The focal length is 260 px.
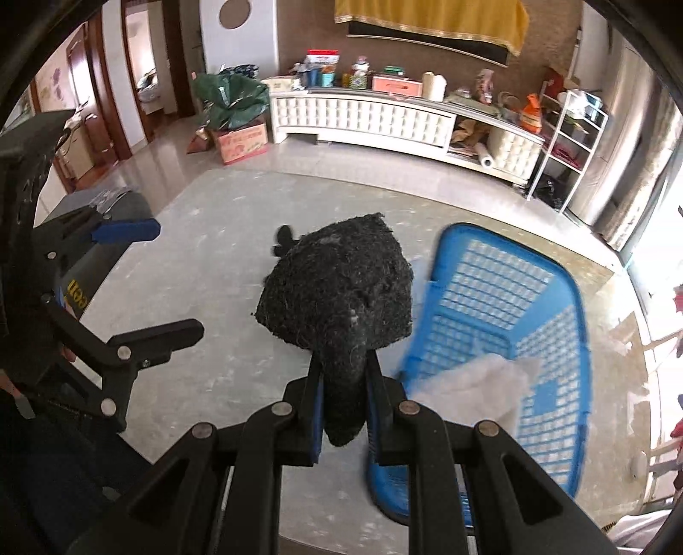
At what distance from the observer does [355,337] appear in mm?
96

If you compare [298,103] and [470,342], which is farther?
[298,103]

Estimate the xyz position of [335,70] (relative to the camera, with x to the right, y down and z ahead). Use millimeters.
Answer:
(-42, -1379, 1206)

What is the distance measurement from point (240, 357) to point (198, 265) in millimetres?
183

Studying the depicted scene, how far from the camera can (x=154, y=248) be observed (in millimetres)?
397

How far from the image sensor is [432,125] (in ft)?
4.07

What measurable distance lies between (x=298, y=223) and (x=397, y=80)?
1271mm

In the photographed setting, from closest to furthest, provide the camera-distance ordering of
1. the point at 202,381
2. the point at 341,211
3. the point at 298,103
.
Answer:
1. the point at 202,381
2. the point at 341,211
3. the point at 298,103

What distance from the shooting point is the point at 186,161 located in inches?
62.34

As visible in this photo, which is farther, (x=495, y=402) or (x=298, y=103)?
(x=298, y=103)

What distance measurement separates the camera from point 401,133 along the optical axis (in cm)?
134.0

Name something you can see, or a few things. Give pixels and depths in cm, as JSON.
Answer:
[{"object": "blue basket", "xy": [550, 308], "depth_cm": 22.0}]

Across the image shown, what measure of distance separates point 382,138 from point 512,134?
0.81 metres

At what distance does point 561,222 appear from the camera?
4.027 feet

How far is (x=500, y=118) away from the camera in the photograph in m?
1.06

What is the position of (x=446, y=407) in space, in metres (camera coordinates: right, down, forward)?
(0.084, 0.094, 0.186)

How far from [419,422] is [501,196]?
1661 millimetres

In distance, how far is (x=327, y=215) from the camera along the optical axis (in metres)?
0.44
